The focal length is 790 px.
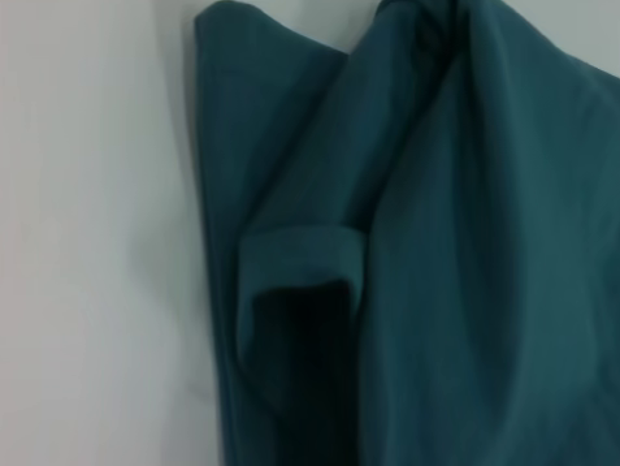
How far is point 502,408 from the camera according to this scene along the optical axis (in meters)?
0.222

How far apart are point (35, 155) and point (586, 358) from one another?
7.69 inches

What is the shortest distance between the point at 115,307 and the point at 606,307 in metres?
0.194

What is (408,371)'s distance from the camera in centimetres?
20.7

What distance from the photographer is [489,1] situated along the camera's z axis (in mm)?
275

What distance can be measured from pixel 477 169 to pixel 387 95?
37 mm

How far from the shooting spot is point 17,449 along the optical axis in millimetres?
170

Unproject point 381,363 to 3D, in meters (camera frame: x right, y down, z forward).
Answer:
(0.018, 0.033, 0.202)

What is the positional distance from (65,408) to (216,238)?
0.060 meters

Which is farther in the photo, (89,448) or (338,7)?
(338,7)

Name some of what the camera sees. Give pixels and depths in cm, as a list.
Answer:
- hemmed sleeve [302, 260]: 19.9 cm

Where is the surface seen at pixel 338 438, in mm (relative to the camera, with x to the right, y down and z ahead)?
(7, 53, 206)

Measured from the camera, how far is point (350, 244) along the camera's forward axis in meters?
0.209

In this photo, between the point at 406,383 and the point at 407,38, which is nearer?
the point at 406,383

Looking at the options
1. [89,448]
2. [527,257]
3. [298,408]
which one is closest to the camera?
[89,448]

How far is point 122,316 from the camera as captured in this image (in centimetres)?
19.5

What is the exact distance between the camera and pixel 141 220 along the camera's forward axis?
20.8 cm

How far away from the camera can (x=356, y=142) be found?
0.783 ft
